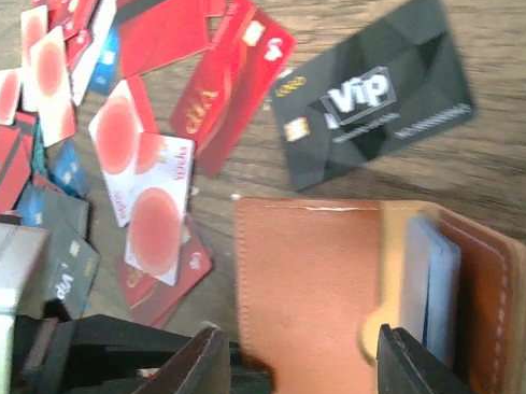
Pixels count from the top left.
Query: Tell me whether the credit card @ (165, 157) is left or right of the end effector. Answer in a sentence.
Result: Relative to the gripper, the credit card @ (165, 157) is on the left.
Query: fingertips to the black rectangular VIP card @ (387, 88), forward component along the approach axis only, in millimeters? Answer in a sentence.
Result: In the pointing direction, the distance still to close between the jaws and the black rectangular VIP card @ (387, 88) is 98mm.
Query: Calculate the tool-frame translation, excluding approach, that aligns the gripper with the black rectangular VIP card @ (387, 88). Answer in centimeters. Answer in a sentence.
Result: The alignment correction needed for the black rectangular VIP card @ (387, 88) in the end effector's frame is 3.3cm right and 4.2cm up.
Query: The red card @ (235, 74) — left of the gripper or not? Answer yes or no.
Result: yes
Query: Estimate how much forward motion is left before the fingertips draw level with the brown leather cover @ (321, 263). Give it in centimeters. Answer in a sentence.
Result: Along where the gripper points, the separation between its tips and the brown leather cover @ (321, 263) is 6.1cm.
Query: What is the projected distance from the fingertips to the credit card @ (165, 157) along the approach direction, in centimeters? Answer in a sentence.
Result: Projected onto the approach axis, the distance from the fingertips to the credit card @ (165, 157) comes to 16.5cm.
